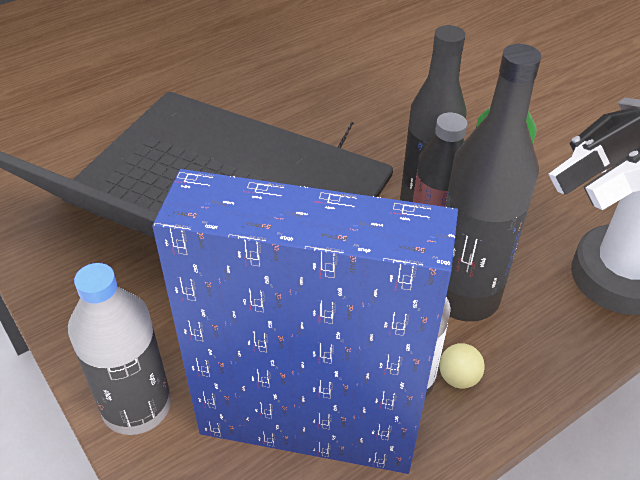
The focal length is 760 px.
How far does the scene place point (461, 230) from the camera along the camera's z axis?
0.704m

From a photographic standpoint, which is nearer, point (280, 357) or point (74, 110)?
point (280, 357)

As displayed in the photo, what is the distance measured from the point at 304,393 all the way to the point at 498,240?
23.4cm

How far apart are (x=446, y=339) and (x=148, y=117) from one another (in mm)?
497

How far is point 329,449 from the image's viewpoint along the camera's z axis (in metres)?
0.671

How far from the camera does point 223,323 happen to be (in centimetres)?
56.1

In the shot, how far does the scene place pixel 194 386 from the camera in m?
0.638

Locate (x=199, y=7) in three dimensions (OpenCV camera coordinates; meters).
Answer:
(-0.193, -0.372, 1.209)

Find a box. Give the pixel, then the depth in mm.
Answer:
(305, 313), 531 mm

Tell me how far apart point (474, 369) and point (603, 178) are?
36.1 cm

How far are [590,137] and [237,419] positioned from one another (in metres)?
0.390

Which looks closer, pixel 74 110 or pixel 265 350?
pixel 265 350

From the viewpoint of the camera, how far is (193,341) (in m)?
0.587

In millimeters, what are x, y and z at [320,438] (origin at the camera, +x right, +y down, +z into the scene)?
(0, 173, 660)

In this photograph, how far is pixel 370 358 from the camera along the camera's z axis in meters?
0.556

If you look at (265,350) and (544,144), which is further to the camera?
(544,144)

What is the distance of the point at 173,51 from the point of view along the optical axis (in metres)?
1.125

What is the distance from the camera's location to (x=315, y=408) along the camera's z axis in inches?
24.57
